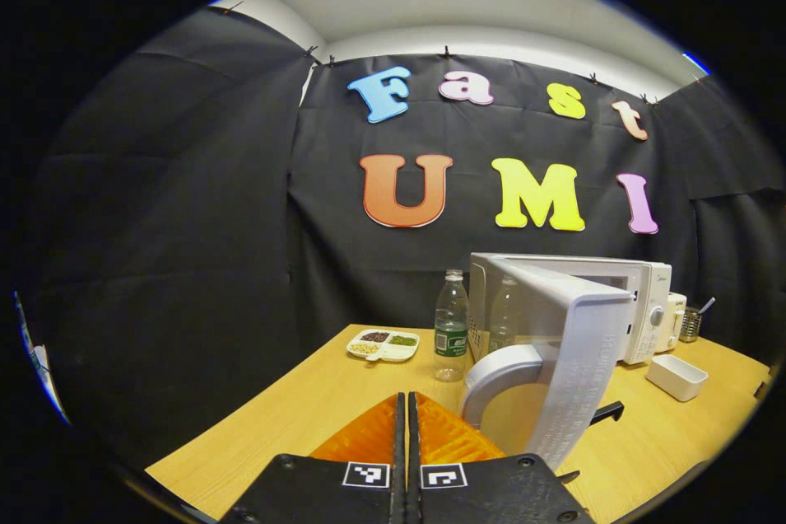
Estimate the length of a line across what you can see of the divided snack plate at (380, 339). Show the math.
Actual size ≈ 15.7 cm
Opposite edges: (347, 344), (416, 347)
Apparent size = sqrt((416 - 347)^2 + (347 - 344)^2) = 69 px
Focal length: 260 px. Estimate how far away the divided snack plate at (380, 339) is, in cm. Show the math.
Distance = focal length * actual size / apparent size = 260 * 15.7 / 69 = 59.2 cm
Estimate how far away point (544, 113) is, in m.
0.770
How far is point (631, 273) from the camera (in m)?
0.364
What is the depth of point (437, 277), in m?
0.823
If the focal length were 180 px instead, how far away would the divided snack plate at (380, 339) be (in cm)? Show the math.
Distance = focal length * actual size / apparent size = 180 * 15.7 / 69 = 41.0 cm
